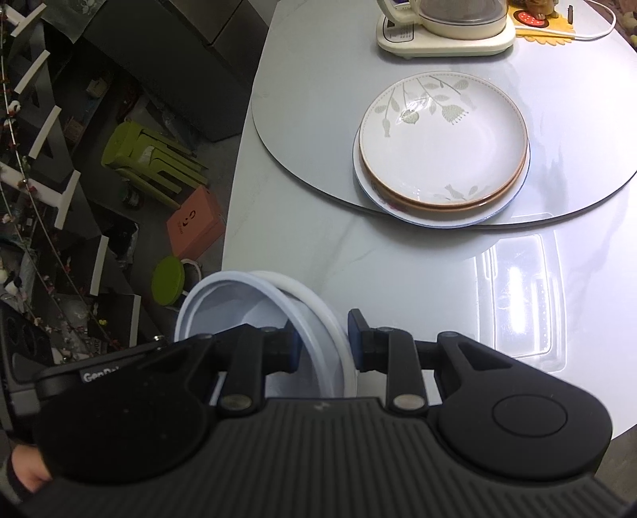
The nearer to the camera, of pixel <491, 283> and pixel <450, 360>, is pixel <450, 360>.
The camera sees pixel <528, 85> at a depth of 11.6 inches.
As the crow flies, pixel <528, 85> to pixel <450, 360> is 16.5 inches.
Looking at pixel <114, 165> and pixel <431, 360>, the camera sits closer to pixel <431, 360>.
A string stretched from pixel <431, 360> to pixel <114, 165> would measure 65.6 inches.
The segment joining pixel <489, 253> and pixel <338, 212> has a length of 7.7 inches.
